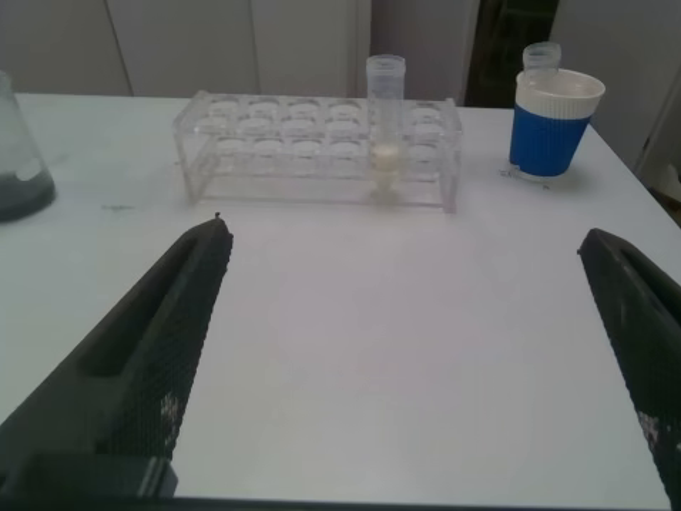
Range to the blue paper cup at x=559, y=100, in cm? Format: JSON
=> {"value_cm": 39.5}
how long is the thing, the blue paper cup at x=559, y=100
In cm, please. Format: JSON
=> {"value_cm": 9.9}
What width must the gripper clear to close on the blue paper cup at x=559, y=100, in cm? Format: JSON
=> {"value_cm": 6.1}
